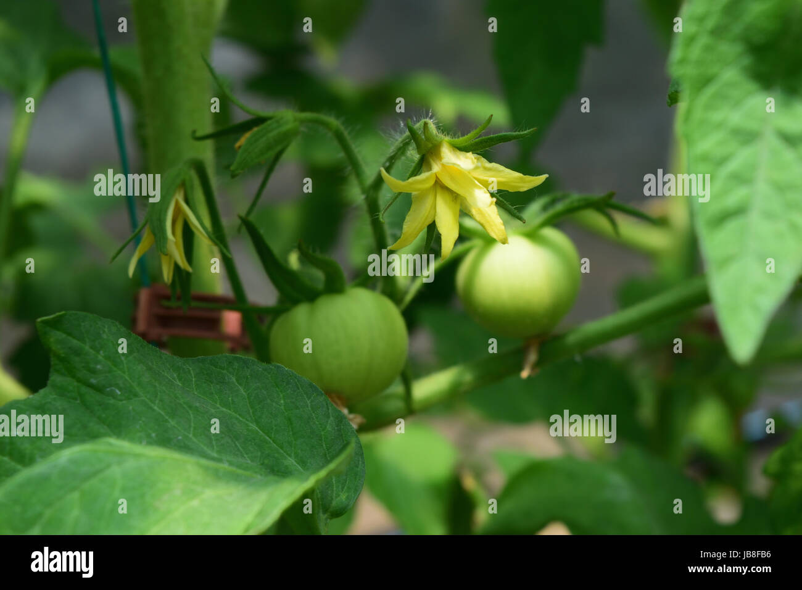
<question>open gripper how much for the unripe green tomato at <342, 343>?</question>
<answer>About 2.4 centimeters.</answer>
